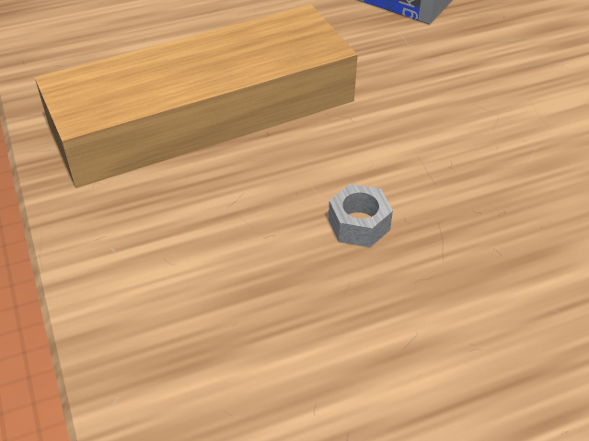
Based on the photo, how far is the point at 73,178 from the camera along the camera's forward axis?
236mm

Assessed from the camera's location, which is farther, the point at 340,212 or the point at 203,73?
the point at 203,73

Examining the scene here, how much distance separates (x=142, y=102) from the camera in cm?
23.7

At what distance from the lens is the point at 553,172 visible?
24.5 centimetres

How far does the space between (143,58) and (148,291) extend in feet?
0.274

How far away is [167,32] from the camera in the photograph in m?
0.297

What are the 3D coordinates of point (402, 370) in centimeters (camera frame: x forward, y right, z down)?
(19.6, 2.7, 3.8)

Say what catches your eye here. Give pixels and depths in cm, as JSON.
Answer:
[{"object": "block", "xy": [195, 92], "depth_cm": 24.1}]

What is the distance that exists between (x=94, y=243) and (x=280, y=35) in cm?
9.5

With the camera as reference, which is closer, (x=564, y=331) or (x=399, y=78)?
(x=564, y=331)

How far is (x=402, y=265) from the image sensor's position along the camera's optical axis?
8.63 inches

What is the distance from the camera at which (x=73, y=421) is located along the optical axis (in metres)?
0.186

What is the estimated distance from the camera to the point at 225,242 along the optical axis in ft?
0.737

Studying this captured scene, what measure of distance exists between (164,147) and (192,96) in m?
0.019

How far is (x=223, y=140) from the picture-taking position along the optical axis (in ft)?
0.832

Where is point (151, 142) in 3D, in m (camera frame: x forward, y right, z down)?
(0.241, -0.044, -0.024)

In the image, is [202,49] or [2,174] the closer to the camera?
[202,49]

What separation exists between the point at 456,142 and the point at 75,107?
0.398ft
